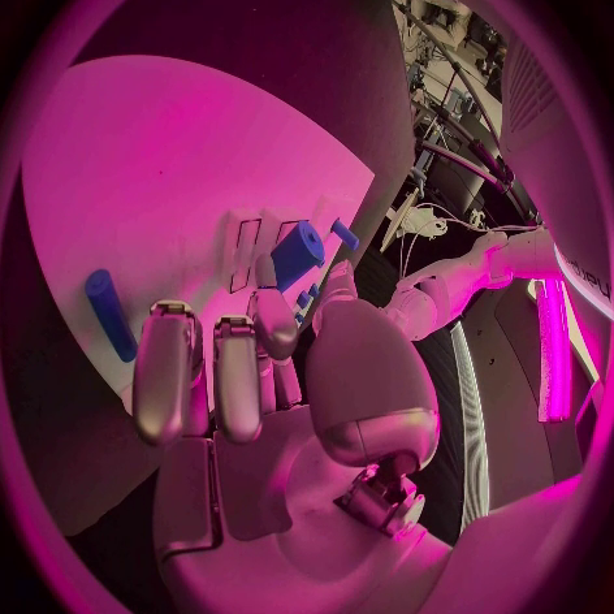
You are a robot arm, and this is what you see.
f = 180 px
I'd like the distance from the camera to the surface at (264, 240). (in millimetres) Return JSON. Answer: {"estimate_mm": 127}
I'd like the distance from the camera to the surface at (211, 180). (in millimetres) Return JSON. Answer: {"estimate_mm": 79}
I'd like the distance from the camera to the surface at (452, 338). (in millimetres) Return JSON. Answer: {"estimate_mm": 2292}
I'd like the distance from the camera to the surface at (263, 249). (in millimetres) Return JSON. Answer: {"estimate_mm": 132}
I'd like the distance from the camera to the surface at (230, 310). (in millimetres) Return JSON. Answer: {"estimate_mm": 167}
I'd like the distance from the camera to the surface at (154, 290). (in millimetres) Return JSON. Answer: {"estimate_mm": 82}
